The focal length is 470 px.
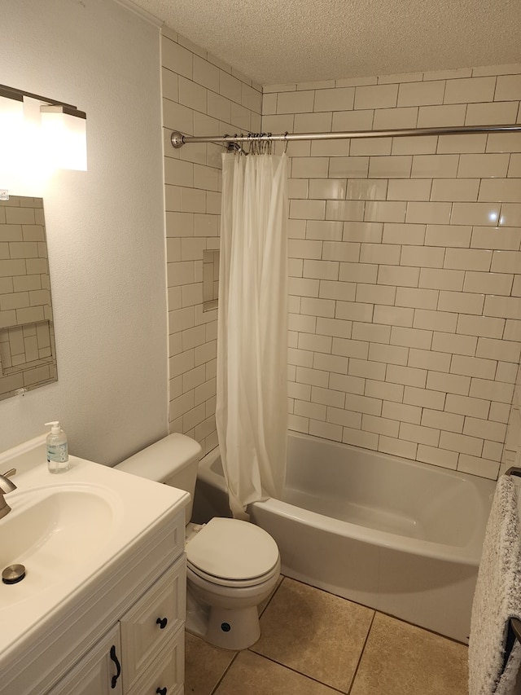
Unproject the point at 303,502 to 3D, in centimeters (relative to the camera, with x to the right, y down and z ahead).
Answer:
(27, 96, 295)

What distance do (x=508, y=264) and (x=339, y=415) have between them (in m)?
1.25

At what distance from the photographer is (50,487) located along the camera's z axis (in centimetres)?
145

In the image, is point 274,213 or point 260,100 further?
point 260,100

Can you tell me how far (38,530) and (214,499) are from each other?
1179 millimetres

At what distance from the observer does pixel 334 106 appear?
2.59 meters

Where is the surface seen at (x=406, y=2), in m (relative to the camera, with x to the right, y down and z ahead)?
(0.49, -1.16, 1.60)

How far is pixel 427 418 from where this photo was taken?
2.68 metres

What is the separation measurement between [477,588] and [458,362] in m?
1.49

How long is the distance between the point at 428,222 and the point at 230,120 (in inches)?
45.6

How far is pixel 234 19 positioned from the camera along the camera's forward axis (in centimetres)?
179

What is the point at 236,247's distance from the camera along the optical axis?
208 cm

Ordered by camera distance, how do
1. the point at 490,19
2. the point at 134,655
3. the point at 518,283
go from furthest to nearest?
the point at 518,283 → the point at 490,19 → the point at 134,655

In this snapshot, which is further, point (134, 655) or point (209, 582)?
point (209, 582)

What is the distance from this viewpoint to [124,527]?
1.28 m

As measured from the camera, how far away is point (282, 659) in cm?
197

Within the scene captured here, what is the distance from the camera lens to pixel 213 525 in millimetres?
2096

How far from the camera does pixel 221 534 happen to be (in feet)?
6.67

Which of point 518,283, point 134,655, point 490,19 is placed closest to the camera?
point 134,655

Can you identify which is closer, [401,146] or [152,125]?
[152,125]

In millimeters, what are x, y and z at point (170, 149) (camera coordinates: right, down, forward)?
(-384, -845, 2027)

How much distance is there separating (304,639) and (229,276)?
1.62 meters

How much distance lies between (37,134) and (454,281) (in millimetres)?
2011
